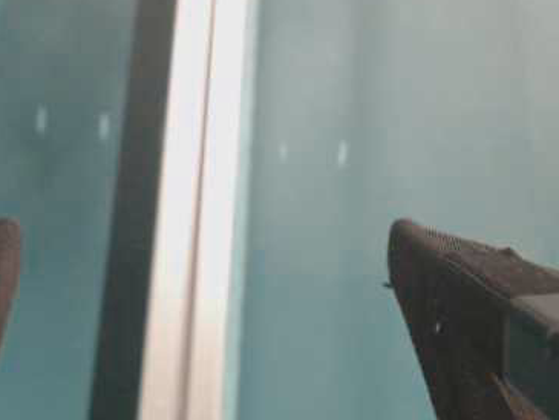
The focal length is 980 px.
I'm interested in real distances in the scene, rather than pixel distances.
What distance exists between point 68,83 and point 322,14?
139 millimetres

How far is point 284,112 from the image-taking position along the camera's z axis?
494 mm

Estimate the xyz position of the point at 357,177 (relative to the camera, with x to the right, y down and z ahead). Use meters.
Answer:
(0.039, -0.016, 0.488)

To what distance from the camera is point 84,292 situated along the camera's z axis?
0.441m

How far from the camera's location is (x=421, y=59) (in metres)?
0.521

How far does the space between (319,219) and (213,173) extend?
69mm

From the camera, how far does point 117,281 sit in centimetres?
44.5

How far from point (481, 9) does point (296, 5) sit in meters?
0.105

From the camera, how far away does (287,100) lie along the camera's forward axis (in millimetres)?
496

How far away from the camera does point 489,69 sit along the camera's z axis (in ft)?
1.728

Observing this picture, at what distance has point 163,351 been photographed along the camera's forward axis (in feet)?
1.302

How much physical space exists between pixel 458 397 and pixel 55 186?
0.351 metres

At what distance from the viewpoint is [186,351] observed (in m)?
0.399

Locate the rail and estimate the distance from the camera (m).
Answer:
(202, 138), 0.436 m

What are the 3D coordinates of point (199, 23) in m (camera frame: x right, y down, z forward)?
(-0.038, -0.088, 0.461)
